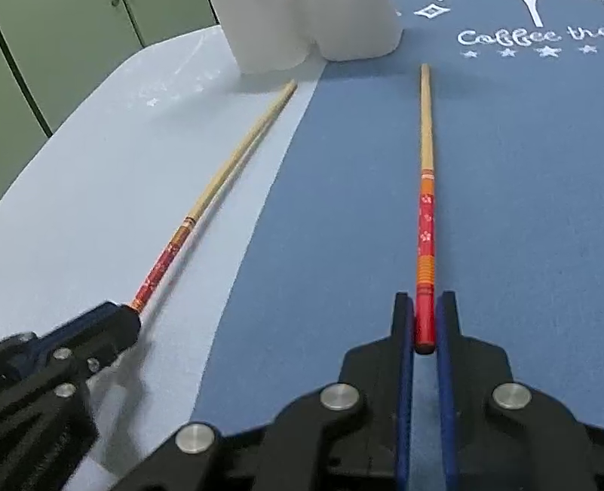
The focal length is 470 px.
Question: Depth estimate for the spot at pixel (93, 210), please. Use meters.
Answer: 0.306 meters

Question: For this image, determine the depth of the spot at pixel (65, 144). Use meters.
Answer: 0.419 meters

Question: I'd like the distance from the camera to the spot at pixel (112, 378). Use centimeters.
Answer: 19.9 centimeters

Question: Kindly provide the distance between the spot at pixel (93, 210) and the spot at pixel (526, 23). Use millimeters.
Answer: 358 millimeters

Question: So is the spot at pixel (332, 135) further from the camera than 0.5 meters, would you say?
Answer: no

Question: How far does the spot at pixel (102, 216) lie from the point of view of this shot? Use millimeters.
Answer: 297 millimeters

